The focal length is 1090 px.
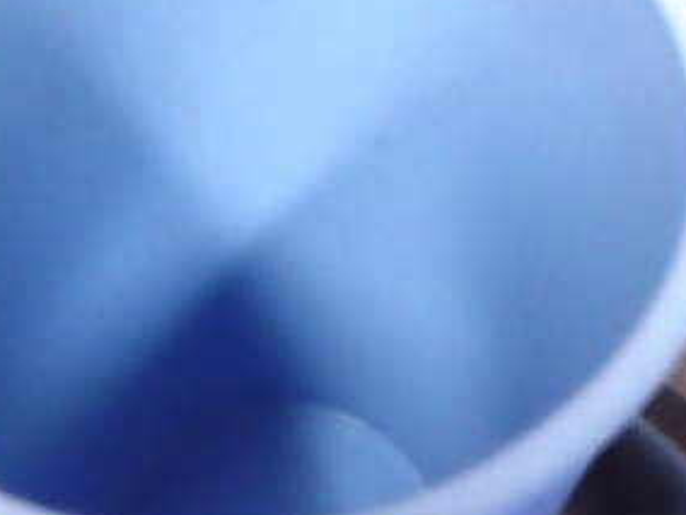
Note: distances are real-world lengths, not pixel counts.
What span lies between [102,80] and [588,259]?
5.9 centimetres

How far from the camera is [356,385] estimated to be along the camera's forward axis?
168mm

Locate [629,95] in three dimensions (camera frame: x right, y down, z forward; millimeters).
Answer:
(25, -14, 98)

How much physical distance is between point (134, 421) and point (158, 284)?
0.074 ft

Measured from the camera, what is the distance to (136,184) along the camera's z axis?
0.454 feet

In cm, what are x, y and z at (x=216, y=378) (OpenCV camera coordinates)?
(-1.9, 1.8, 16.7)

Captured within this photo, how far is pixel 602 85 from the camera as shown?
10.3cm

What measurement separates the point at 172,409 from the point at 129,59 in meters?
0.061

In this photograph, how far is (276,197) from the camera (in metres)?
0.146

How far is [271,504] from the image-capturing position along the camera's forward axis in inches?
6.50

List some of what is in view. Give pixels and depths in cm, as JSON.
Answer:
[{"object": "cup", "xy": [240, 221], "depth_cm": 14.9}]

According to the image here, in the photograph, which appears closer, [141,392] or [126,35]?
[126,35]

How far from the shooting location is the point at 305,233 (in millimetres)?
150

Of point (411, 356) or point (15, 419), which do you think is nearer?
point (15, 419)

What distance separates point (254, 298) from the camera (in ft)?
0.520

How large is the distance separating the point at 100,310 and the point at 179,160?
0.076 feet

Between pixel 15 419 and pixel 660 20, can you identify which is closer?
pixel 660 20

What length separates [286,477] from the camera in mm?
168
